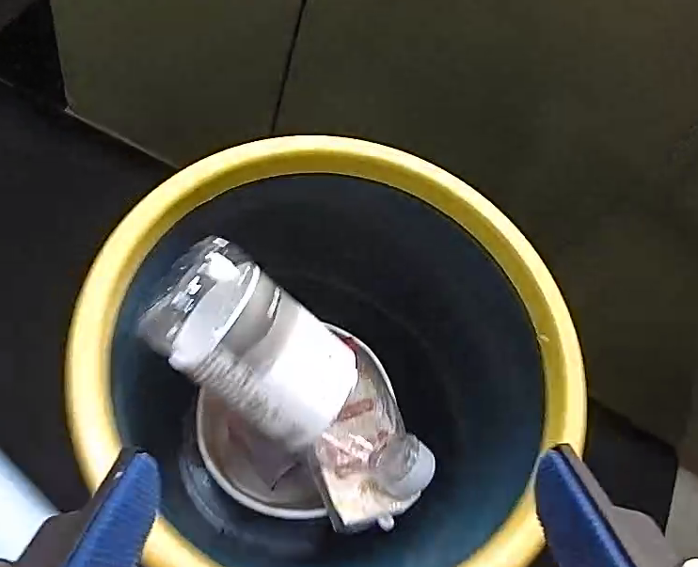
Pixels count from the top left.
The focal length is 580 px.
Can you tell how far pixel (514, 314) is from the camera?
29.0 cm
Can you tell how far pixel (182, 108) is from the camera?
79.1 cm
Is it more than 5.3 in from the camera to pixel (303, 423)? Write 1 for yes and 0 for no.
1
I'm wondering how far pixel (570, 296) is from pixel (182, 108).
60.9 cm
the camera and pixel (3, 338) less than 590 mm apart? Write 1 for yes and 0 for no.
0
